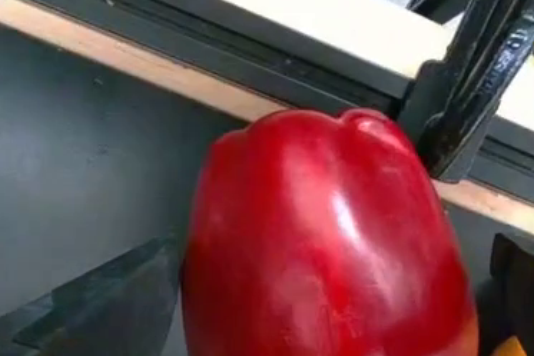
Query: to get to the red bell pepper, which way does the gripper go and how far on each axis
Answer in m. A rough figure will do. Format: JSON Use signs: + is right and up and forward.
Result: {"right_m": 0.00, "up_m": 0.00, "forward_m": -0.02}
